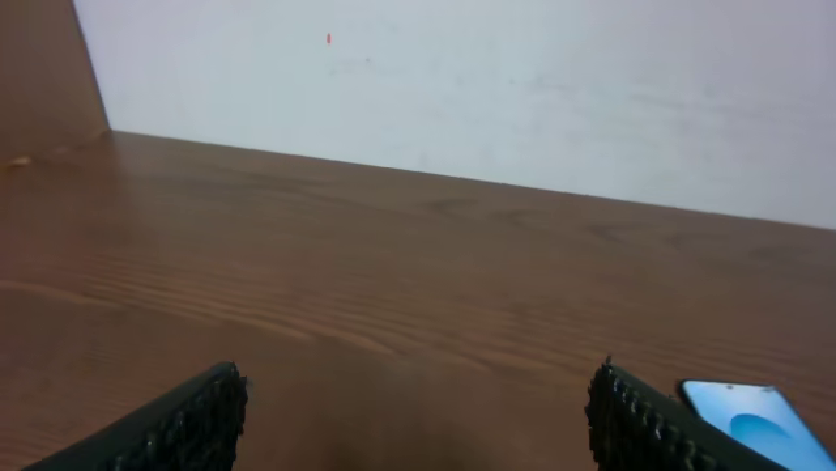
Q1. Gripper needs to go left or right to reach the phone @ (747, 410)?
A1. Right.

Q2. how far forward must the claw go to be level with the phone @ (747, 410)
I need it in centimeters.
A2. Approximately 14.0 cm.

